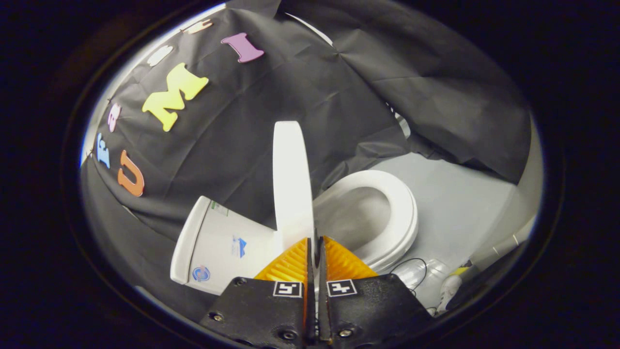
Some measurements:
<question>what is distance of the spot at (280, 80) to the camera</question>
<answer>0.79 m</answer>
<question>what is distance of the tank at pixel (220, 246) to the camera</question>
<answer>0.33 m</answer>
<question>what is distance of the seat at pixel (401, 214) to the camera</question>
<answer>0.31 m</answer>
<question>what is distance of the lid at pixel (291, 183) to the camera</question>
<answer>0.15 m</answer>
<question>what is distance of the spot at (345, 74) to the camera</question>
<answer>0.77 m</answer>
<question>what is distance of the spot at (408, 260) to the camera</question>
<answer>0.49 m</answer>
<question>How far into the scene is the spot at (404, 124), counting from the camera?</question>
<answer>1.14 m</answer>
